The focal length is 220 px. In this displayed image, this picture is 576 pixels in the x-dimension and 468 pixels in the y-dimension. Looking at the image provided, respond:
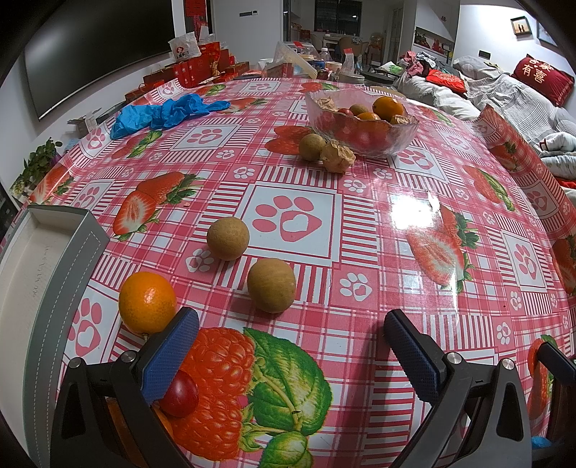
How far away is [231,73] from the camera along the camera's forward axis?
72.18 inches

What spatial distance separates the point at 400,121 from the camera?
0.192 meters

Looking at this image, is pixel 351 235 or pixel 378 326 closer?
pixel 378 326

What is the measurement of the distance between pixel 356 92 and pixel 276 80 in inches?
10.30

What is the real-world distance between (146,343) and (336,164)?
18.0cm

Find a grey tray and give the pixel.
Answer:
(53,270)

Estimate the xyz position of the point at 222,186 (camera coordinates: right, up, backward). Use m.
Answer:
(-0.057, 0.051, -0.178)

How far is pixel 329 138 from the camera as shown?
0.203 metres

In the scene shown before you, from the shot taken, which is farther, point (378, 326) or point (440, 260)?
point (440, 260)

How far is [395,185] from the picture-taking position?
183 millimetres

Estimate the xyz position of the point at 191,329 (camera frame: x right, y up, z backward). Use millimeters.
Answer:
(-49, -42, -98)

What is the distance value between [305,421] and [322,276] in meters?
0.082

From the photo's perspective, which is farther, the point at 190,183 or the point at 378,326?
the point at 190,183

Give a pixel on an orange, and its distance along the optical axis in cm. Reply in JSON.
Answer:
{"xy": [147, 302], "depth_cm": 8.9}

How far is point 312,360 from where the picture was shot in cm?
10.1

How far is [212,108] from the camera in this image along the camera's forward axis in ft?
0.986

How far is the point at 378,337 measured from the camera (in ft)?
0.351

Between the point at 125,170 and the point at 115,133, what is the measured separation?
0.524 ft

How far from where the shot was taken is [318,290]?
124 millimetres

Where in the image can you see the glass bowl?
(360, 126)
